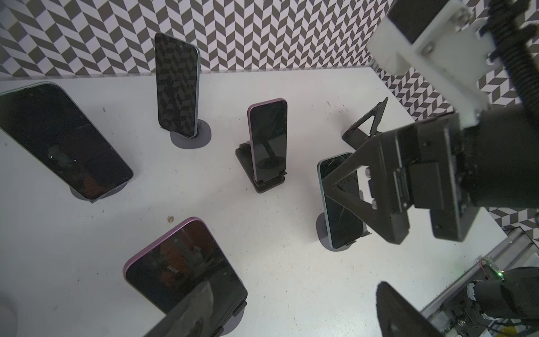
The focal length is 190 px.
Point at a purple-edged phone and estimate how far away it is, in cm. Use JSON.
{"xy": [266, 114], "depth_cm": 30.8}
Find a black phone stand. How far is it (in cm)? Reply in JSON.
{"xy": [244, 155], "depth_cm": 43.0}
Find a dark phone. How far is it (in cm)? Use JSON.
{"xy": [345, 225], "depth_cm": 32.6}
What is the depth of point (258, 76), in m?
0.582
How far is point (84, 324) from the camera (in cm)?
25.6
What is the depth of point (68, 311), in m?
0.258
